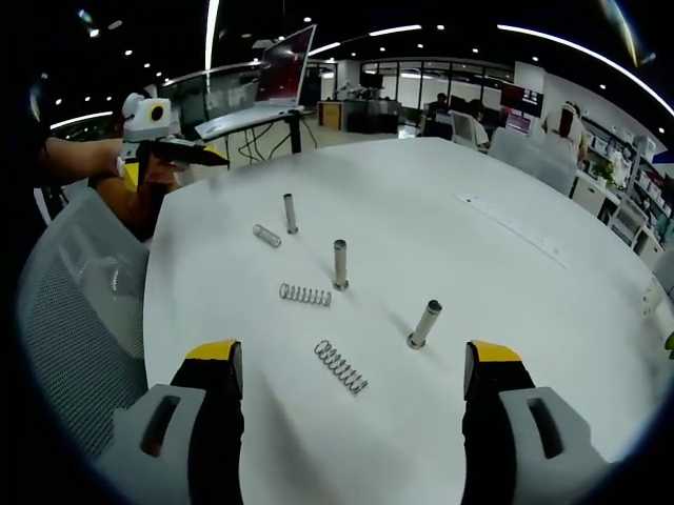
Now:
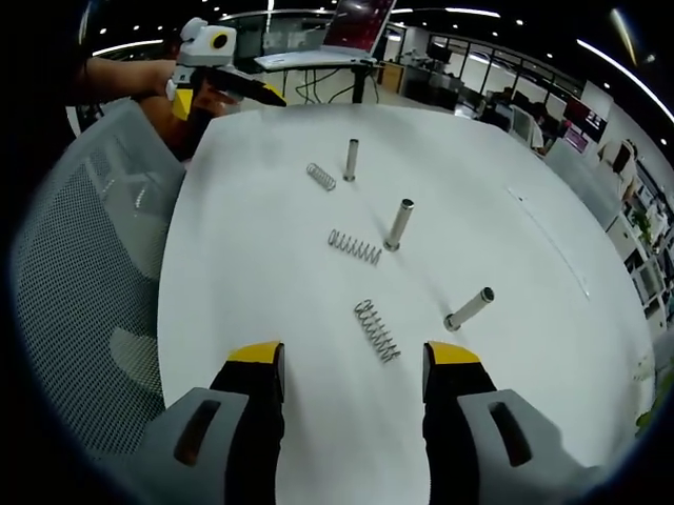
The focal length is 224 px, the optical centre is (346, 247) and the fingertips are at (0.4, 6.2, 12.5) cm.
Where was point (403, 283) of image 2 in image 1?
[358, 317]
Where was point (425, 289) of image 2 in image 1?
[382, 316]
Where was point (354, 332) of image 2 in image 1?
[319, 372]
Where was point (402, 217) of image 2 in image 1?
[340, 257]
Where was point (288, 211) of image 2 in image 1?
[242, 275]
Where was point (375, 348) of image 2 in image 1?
[343, 382]
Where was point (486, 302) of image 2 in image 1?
[435, 315]
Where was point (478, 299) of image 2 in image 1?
[427, 314]
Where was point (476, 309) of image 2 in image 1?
[430, 323]
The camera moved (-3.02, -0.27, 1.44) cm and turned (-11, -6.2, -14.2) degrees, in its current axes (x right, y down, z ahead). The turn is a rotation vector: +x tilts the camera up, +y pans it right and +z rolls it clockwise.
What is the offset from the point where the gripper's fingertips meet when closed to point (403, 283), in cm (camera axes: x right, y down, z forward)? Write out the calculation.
In image 1: (358, 317)
Lens distortion: too large to triangulate
Depth by eye ≈ 19.8 cm
Right of the camera ≈ 5.2 cm
Down from the camera ≈ 3.3 cm
From the fingertips = (right, down, depth) − fingertips = (5.2, 3.3, 19.8) − (0.4, 6.2, 12.5) = (4.8, -2.9, 7.3) cm
Between the fingers? no
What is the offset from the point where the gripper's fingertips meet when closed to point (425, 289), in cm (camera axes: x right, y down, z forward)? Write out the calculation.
In image 1: (382, 316)
Lens distortion: too large to triangulate
Depth by eye ≈ 19.6 cm
Right of the camera ≈ 7.3 cm
Down from the camera ≈ 3.9 cm
From the fingertips = (right, down, depth) − fingertips = (7.3, 3.9, 19.6) − (0.4, 6.2, 12.5) = (6.9, -2.3, 7.1) cm
Between the fingers? no
